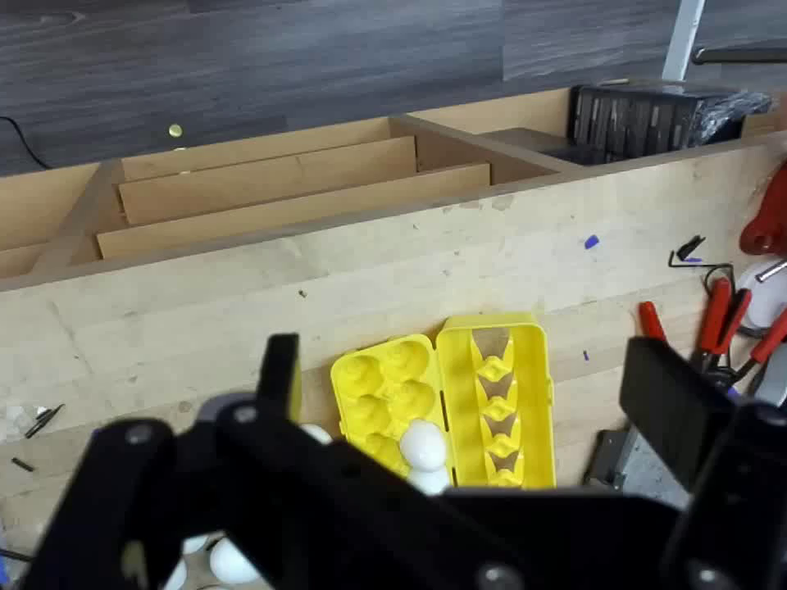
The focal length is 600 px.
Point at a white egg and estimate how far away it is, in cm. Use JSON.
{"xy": [422, 443], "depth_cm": 59.6}
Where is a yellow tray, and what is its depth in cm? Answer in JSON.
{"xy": [480, 396], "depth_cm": 62.2}
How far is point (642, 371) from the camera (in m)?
0.151
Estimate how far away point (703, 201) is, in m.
0.636
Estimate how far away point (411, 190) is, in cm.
69.2
